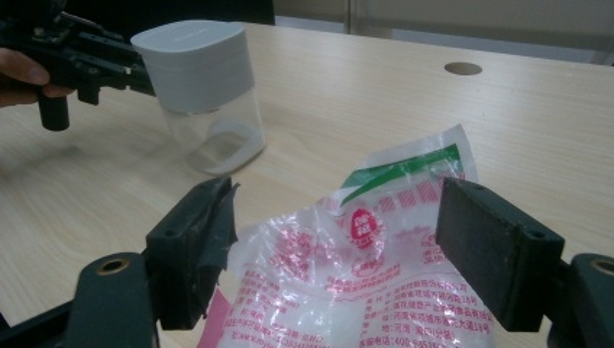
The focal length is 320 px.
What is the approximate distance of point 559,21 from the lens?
1276 mm

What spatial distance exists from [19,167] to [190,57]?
0.249m

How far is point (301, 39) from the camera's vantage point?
1.938 feet

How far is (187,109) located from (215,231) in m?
0.198

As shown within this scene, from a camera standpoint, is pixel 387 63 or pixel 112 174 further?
pixel 387 63

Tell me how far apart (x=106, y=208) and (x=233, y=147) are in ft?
0.393

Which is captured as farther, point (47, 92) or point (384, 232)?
point (47, 92)

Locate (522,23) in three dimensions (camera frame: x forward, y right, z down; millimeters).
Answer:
(1352, 933, -648)

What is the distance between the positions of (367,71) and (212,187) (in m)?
0.409

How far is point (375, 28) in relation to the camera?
5.795ft

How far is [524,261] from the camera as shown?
0.066 m

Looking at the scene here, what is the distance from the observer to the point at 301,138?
330mm

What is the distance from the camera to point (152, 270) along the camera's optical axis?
67 mm

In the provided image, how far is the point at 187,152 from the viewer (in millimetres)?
288

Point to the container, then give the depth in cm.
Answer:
(206,87), 24.8 cm

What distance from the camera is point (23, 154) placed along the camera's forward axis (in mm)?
348

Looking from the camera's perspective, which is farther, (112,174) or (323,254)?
(112,174)

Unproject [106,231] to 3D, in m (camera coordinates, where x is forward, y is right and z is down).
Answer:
(0.247, -0.158, 0.045)
